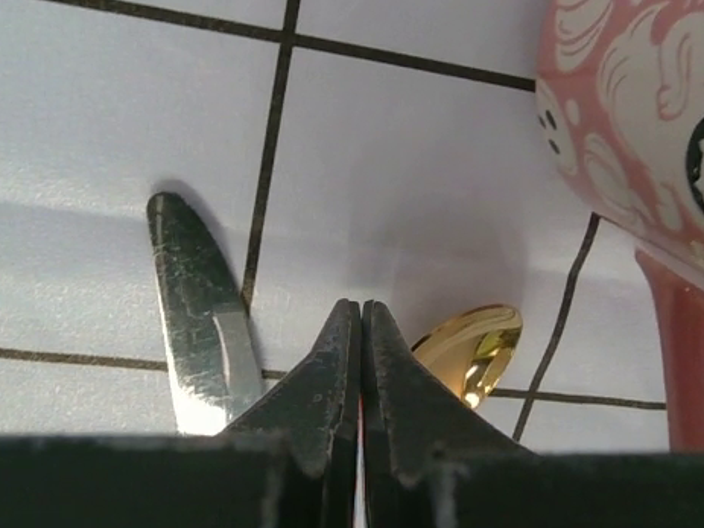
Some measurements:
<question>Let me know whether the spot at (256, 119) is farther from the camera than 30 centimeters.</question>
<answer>no</answer>
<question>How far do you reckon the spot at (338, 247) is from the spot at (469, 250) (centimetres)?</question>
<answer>3.2</answer>
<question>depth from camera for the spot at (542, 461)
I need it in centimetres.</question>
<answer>3.2</answer>
